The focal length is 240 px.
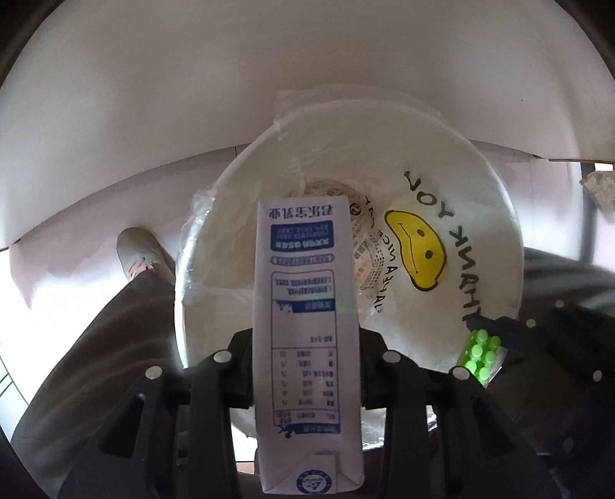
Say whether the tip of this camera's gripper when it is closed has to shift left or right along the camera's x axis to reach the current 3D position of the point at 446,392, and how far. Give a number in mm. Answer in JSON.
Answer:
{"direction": "right", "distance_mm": 46}

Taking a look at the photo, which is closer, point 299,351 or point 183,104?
point 299,351

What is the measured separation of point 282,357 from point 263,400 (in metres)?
0.016

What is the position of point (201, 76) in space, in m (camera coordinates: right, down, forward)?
(-0.148, -0.244, 0.225)

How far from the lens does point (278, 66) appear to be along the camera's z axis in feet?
0.786

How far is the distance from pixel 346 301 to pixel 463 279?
18.5cm

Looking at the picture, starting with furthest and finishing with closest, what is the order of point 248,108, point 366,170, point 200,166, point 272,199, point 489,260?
point 200,166 → point 248,108 → point 366,170 → point 489,260 → point 272,199

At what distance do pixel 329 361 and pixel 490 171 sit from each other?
0.456 feet

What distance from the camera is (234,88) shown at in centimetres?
24.6

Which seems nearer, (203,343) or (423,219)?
(203,343)

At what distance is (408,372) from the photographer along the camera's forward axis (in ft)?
0.216

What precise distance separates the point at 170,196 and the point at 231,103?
0.188 m

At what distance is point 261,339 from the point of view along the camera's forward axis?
0.234ft

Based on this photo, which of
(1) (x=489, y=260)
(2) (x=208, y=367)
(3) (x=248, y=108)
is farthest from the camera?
(3) (x=248, y=108)

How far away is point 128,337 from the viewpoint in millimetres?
161

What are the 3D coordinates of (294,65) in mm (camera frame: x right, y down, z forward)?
(-22, -257, 241)

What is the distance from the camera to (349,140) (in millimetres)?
137

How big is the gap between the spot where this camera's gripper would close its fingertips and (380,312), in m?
0.188

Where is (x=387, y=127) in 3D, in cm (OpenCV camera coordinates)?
(4.3, -7.2, 11.3)

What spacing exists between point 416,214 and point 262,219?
0.625ft

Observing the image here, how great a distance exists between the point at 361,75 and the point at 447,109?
0.171 m

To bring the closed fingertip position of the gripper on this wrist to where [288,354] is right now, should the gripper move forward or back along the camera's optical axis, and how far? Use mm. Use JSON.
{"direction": "back", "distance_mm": 62}

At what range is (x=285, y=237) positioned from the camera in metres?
0.085

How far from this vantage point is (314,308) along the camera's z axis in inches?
2.96

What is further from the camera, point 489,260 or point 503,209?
point 489,260

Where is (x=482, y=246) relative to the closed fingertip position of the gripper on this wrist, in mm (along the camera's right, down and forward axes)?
(148, -42, 32)

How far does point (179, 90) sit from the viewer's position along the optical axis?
0.745 feet
